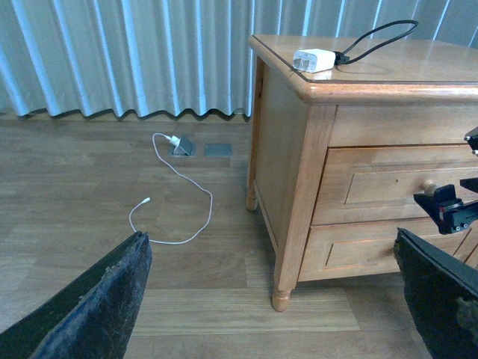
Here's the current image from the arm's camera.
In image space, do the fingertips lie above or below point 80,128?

In the picture, the fingertips are below point 80,128.

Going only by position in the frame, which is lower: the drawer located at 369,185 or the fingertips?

The fingertips are lower in the frame.

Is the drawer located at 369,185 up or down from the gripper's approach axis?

Move the gripper down.

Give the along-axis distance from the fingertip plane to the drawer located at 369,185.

I'd say 13.1 in.

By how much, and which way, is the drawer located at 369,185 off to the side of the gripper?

That's 7.9 in right.

